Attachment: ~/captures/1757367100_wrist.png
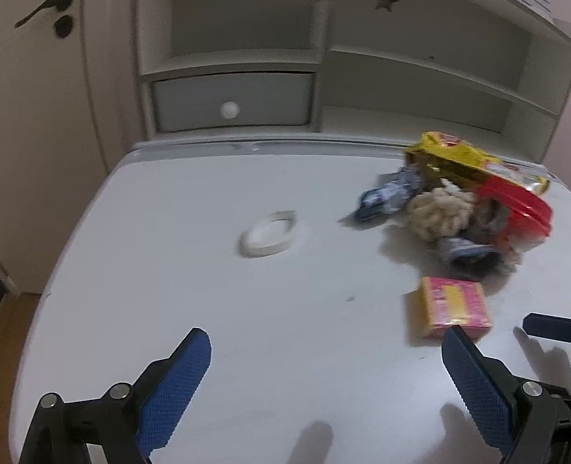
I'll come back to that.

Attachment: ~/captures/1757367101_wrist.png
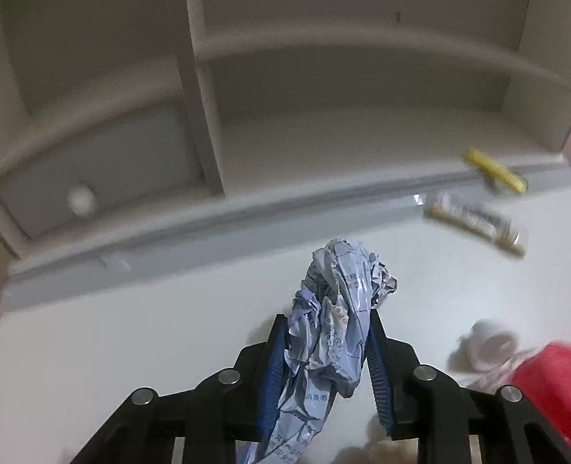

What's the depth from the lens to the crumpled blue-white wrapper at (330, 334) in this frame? 9.5 centimetres
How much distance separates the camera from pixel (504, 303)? 16.1 centimetres
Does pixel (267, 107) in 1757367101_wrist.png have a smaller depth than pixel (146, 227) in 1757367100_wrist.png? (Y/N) N
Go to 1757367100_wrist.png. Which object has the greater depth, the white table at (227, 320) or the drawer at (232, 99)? the drawer
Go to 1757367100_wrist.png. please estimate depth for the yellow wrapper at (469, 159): 22.9 centimetres
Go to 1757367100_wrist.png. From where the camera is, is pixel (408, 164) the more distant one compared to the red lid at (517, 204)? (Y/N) Y
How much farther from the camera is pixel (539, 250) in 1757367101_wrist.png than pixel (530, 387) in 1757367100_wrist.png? 13.6 centimetres
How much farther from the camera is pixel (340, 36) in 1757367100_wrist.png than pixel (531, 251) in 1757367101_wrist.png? 23.9 centimetres
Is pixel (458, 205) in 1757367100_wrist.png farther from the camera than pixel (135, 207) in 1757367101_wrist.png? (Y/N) N
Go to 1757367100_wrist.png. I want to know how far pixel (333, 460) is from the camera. 11.8 centimetres
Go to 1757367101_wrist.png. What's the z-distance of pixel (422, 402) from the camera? 5.9 centimetres
